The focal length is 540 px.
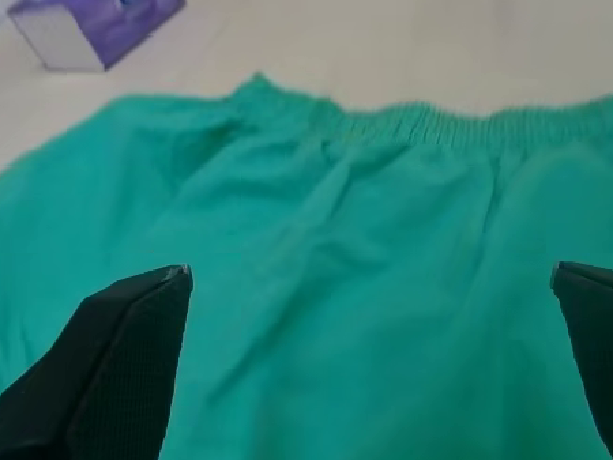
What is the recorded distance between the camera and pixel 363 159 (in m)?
0.246

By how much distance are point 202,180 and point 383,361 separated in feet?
0.484

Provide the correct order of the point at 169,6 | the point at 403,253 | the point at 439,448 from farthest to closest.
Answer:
the point at 169,6 > the point at 403,253 > the point at 439,448

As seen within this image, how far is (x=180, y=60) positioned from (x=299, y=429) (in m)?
0.347

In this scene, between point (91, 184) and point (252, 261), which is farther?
point (91, 184)

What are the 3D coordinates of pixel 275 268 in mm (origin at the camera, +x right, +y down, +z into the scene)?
(-12, 15, 214)

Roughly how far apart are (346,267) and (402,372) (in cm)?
5.0

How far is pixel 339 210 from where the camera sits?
22.6 cm

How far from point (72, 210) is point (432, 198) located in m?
0.188

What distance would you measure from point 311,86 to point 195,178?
0.335 ft

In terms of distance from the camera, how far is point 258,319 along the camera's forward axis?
198 mm

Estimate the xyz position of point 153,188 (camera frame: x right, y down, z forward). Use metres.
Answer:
(-0.080, -0.022, 0.285)

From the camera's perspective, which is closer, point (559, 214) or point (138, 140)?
point (559, 214)

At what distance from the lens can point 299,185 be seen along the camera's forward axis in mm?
251

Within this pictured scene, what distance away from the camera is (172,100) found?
30.5cm

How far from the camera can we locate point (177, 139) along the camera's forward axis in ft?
0.939

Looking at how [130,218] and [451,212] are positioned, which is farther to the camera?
[130,218]

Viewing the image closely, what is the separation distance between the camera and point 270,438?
16.3 cm

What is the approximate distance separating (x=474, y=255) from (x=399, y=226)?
33mm

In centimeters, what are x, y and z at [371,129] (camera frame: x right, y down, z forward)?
(3.2, -4.9, 26.5)

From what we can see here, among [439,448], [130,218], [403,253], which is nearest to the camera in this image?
[439,448]

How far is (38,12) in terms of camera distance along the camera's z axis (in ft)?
1.518

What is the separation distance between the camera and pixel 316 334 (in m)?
0.185
